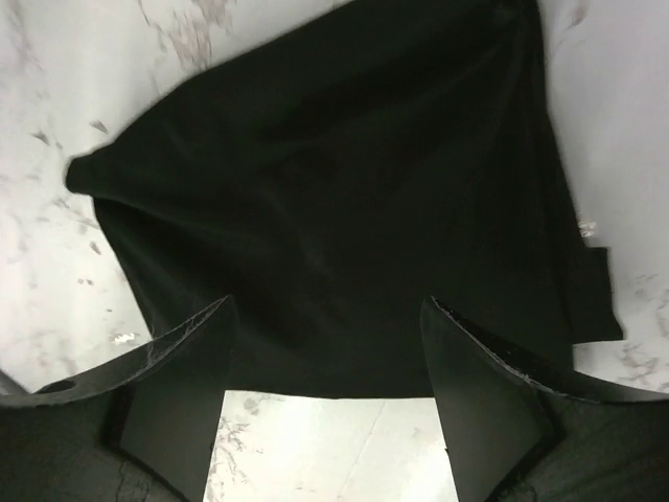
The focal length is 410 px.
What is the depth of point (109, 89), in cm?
25.4
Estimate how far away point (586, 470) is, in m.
0.057
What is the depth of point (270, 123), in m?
0.183
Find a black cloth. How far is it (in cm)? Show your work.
Position in the image: (361, 167)
Edges: (286, 34), (379, 397)
Span in the image = √((379 - 286)² + (397 - 34)²) = 375 px
Physical span ≈ 17.4 cm
Distance from the camera = focal length · physical span / span in the image = 410 · 17.4 / 375 = 19.0 cm
